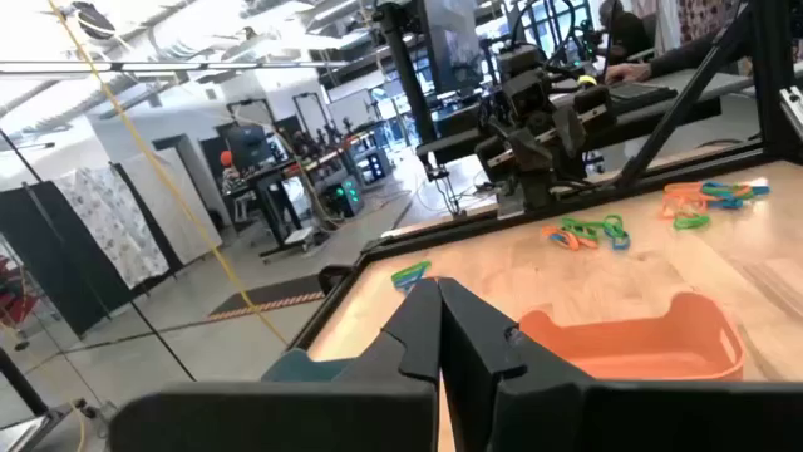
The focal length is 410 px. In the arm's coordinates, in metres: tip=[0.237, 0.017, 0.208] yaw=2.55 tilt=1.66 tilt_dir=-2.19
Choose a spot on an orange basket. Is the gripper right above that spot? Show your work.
Orange basket: pixel (681, 345)
Going straight down, the gripper lands: below the picture
Error right in the picture ≈ 0.159 m
Error up in the picture ≈ 0.199 m
Picture right, in the arm's axes = (cos(yaw), sin(yaw)) = (cos(2.55), sin(2.55)) = (-0.830, 0.558)
Picture up, in the arm's axes = (-sin(yaw), cos(yaw)) = (-0.558, -0.830)
Move = error right * picture right + error up * picture up = 0.159 * (-0.830, 0.558) + 0.199 * (-0.558, -0.830) = (-0.243, -0.076) m
Goal = tip + move = (0.237, 0.017) + (-0.243, -0.076) = (-0.006, -0.059) m
Length of the move = sqrt((-0.243)^2 + (-0.076)^2) = 0.255 m
Lined up (within 0.02 m)? 0.255 >= 0.02, so no
